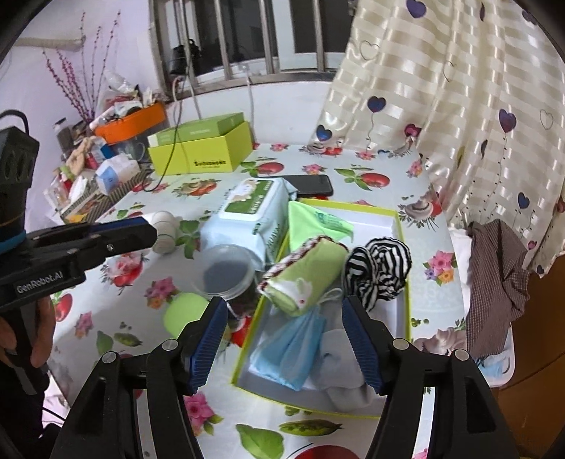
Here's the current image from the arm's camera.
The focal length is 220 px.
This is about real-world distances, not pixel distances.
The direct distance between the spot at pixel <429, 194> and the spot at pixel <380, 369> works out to 37.6 centimeters.
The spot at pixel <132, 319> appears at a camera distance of 24.0 centimeters.
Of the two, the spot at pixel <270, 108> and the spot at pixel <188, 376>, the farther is the spot at pixel <270, 108>.
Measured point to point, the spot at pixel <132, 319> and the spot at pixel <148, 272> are 8.5 centimeters apart.
